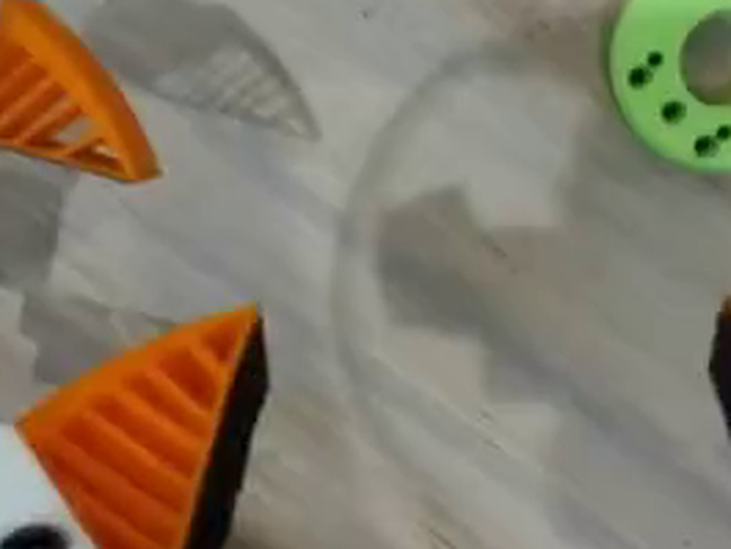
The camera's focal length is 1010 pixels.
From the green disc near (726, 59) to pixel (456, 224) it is 130 mm.
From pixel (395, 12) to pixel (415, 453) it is 193 mm.
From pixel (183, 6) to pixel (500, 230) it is 162 mm.
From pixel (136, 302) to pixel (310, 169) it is 100 mm.
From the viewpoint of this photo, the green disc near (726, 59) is 397 mm away.
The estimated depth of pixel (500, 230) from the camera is 428 mm.
